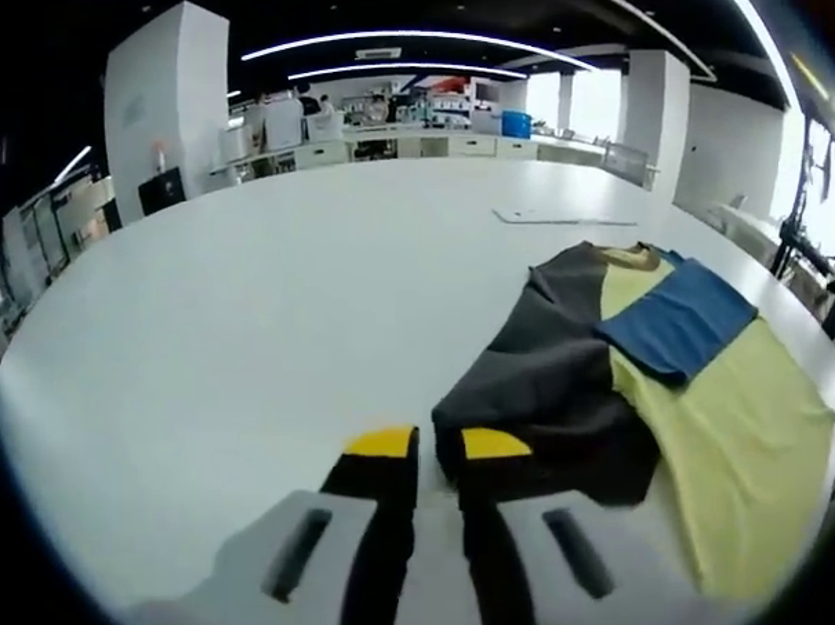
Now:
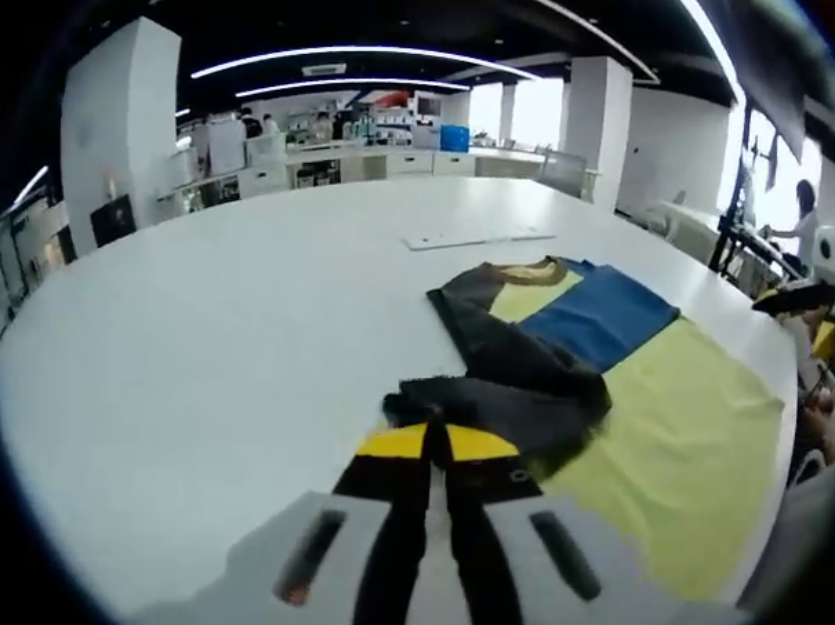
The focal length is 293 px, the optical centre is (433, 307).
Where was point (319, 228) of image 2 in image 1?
[397, 196]
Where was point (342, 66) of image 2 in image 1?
[397, 51]
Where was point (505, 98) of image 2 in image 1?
[563, 88]
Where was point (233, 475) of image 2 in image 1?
[312, 469]
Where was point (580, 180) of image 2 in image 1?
[641, 174]
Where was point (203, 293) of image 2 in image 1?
[269, 253]
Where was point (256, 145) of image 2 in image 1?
[313, 122]
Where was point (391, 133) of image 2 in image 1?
[448, 118]
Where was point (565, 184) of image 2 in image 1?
[628, 176]
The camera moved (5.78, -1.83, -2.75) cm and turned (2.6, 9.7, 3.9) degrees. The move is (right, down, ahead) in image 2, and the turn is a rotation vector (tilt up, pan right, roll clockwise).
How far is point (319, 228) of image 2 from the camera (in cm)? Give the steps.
Same point in image 1: (397, 196)
Lens distortion: too large to triangulate
Estimated depth ≈ 51.7 cm
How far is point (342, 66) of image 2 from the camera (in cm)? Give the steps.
Same point in image 1: (397, 51)
Lens distortion: too large to triangulate
Estimated depth ≈ 390.1 cm
